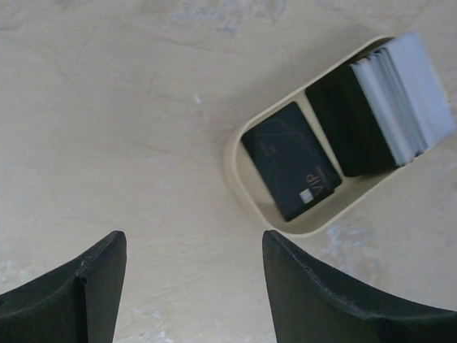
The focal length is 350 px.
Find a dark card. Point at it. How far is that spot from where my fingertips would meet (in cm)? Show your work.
Where the fingertips would meet: at (193, 237), depth ≈ 15.0 cm
Dark card: at (297, 171), depth ≈ 31.0 cm
Forward = object depth − fingertip depth = 31.0 − 15.0 = 16.0 cm
Right of the fingertips ≈ 9.0 cm
Down from the fingertips ≈ -4.2 cm
Total distance = √(forward² + right² + down²) = √(16.0² + 9.0² + (-4.2)²) = 18.8 cm
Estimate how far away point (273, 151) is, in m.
0.306
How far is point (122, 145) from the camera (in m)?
0.289
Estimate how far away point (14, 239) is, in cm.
27.6
